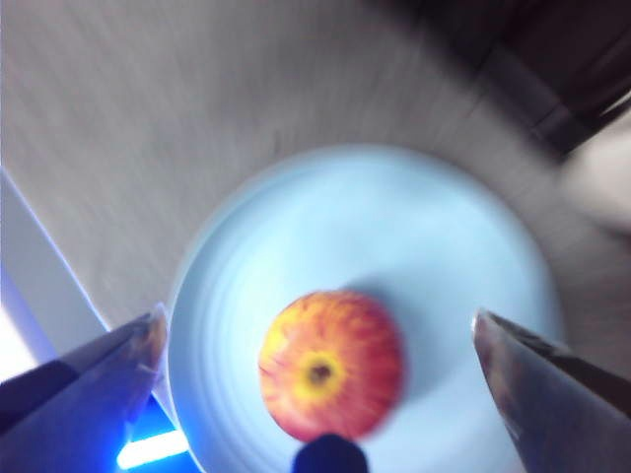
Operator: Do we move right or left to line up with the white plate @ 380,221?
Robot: Right.
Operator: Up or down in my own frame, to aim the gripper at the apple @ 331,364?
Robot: Down.
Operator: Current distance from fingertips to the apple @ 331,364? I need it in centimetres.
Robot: About 5.1 cm.
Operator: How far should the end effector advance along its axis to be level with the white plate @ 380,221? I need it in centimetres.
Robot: About 12.0 cm.
